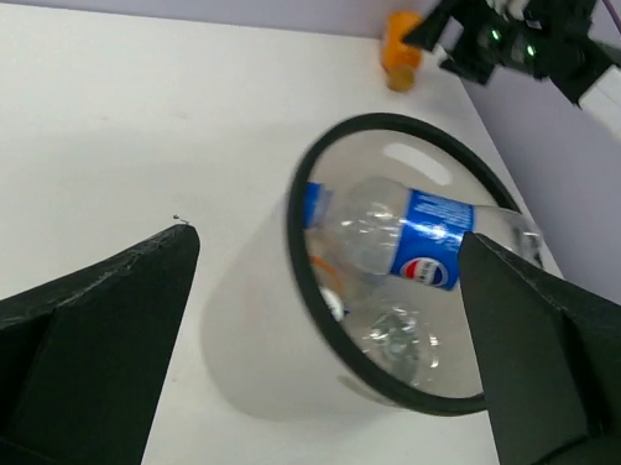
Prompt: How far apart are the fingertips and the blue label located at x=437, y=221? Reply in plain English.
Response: My estimate: 14.8 cm.

